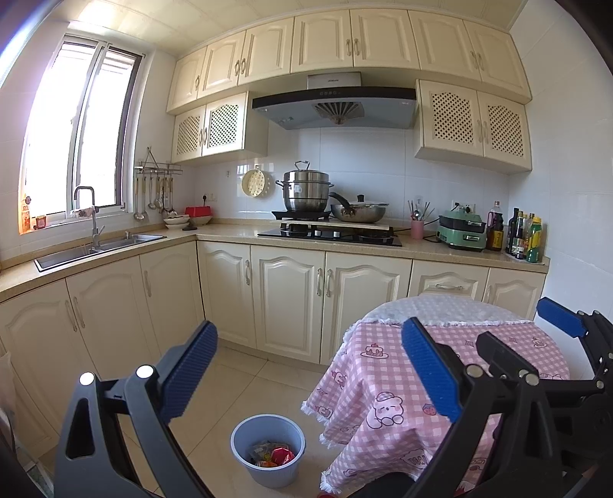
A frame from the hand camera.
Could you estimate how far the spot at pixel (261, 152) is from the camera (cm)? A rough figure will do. 161 cm.
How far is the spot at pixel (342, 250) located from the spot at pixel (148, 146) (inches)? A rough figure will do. 64 in.
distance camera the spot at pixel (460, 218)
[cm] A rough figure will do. 100 cm.
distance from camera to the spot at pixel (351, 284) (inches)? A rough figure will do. 43 in.
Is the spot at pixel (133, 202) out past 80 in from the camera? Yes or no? No.
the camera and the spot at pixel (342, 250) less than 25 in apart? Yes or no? No.
